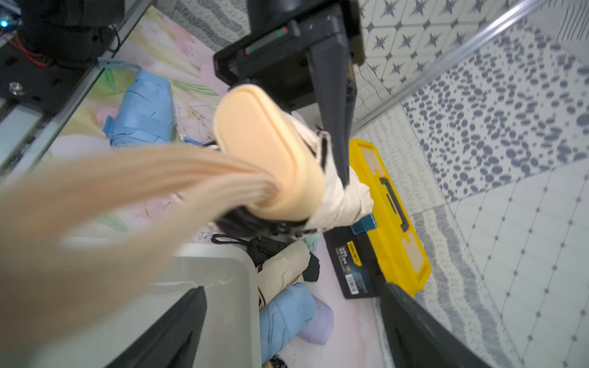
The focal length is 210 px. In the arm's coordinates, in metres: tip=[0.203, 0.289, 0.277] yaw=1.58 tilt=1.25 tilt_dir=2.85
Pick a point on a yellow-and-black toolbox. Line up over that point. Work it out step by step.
Yellow-and-black toolbox: at (389, 207)
Going straight down, the gripper lands at: (147, 330)
Error right in the picture ~ 0.366 m
Error up in the picture ~ 0.231 m
Picture right, in the arm's axes = (cos(yaw), sin(yaw)) = (cos(1.58), sin(1.58)) = (-0.009, 1.000)
Picture up, in the arm's axes = (-sin(yaw), cos(yaw)) = (-1.000, -0.009)
Move = error right * picture right + error up * picture up = 0.366 * (-0.009, 1.000) + 0.231 * (-1.000, -0.009) = (-0.234, 0.364) m
Target = tip + move = (0.203, 0.289) + (-0.234, 0.364) = (-0.031, 0.653) m
Distance to move = sqrt((-0.234)**2 + 0.364**2) = 0.433 m
Already lined up (within 0.02 m)? 0.433 >= 0.02, so no
